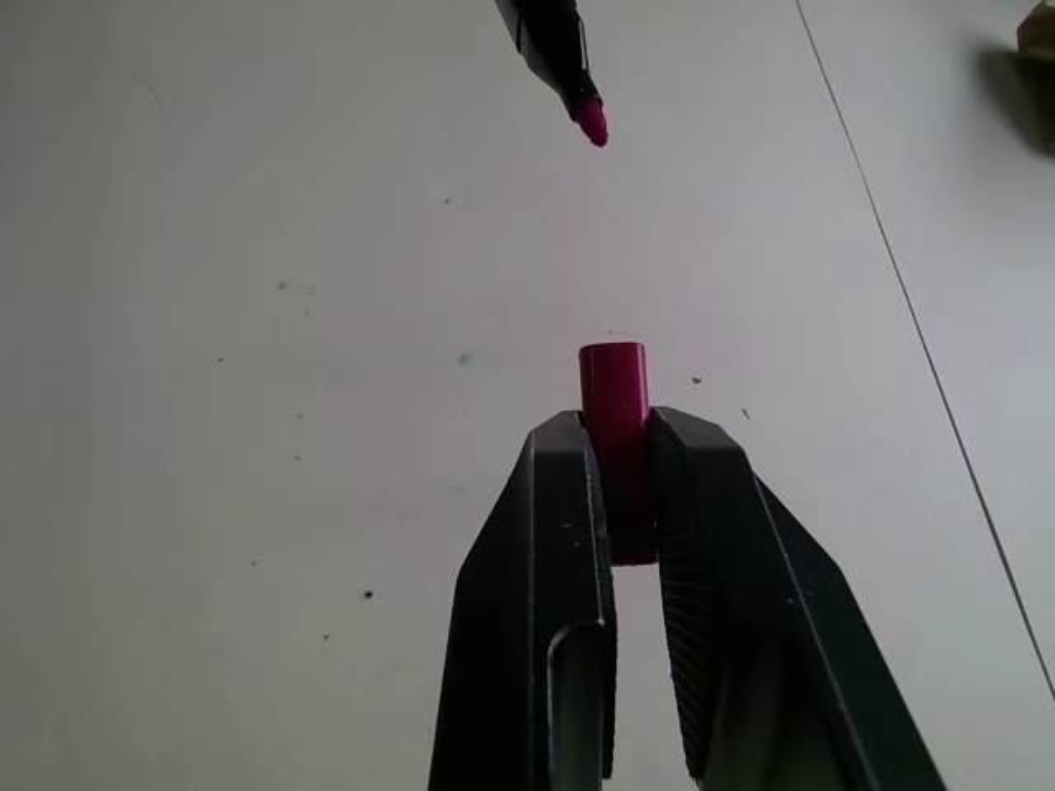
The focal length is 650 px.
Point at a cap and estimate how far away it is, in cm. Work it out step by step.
Location: (614, 384)
Opposite edges: (612, 344), (626, 564)
Apparent size = √((626 - 612)² + (564 - 344)²) = 220 px
Actual size ≈ 3.2 cm
Distance = focal length × actual size / apparent size = 650 × 3.2 / 220 = 9.5 cm
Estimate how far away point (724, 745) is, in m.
0.066
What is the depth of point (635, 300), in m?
0.231
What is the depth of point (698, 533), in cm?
6.8
